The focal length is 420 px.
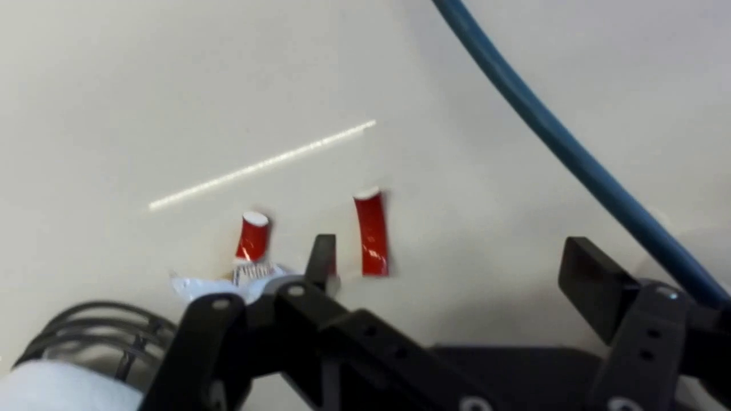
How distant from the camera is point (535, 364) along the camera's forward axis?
9.0 cm

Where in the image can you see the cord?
(548, 123)

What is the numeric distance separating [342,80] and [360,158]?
0.04 metres

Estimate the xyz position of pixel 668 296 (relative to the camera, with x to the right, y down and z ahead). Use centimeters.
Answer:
(8.0, 2.4, 11.2)

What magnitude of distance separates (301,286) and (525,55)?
17.4 centimetres

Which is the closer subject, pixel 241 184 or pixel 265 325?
pixel 265 325

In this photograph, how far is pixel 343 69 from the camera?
0.761ft

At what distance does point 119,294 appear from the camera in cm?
30.2

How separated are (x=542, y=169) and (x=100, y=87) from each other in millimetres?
265

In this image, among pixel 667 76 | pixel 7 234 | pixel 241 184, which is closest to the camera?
pixel 667 76

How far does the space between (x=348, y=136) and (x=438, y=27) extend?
0.07 meters

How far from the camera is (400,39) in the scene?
8.77 inches

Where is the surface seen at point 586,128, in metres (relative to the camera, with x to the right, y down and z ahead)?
(0.118, -0.042, 0.226)

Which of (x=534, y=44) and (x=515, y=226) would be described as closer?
(x=534, y=44)

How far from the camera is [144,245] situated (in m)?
0.29

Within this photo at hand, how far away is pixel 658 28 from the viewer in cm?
20.6

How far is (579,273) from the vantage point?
5.70 inches

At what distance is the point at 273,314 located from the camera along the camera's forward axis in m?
0.11
